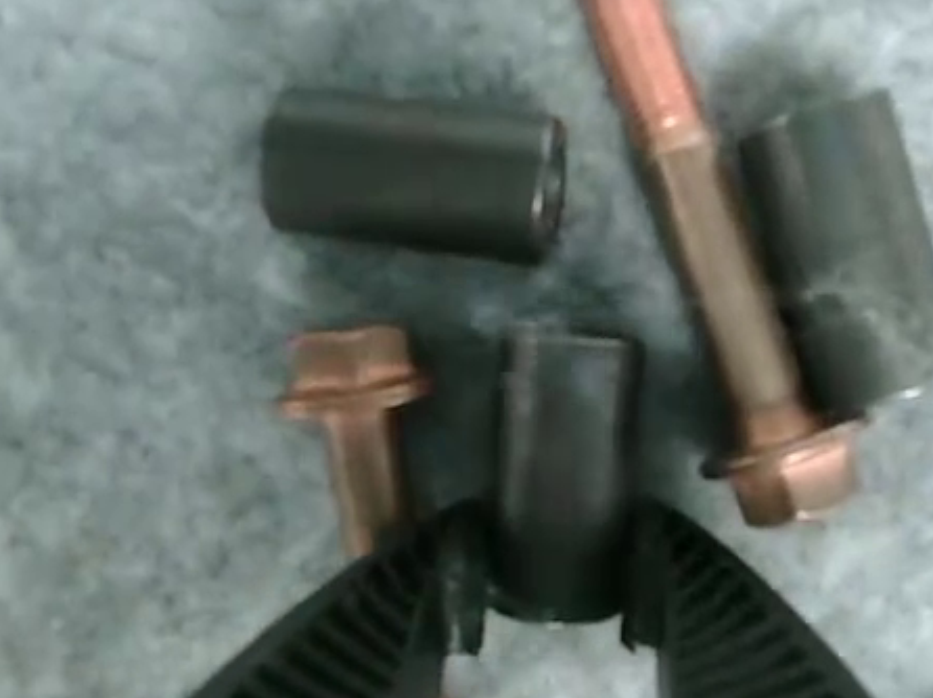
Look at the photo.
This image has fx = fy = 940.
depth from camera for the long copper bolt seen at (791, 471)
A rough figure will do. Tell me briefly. Maybe 10 cm.
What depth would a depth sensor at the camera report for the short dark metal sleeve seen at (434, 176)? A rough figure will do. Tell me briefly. Approximately 11 cm.
